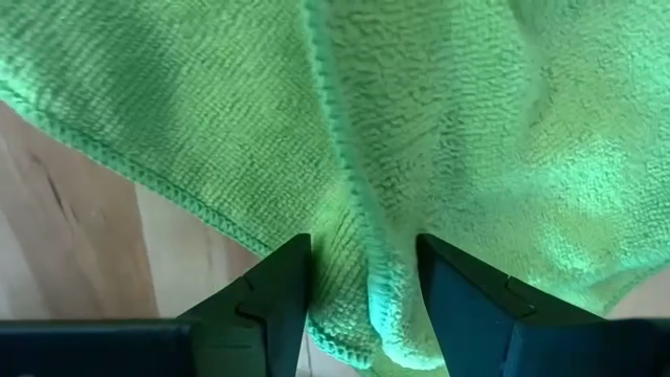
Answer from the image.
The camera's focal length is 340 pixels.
Query: In the wrist view, how should the gripper be shifted to sit in line with the green towel at (363, 122)? Give it in millimeters.
Result: 2 left; 41 up
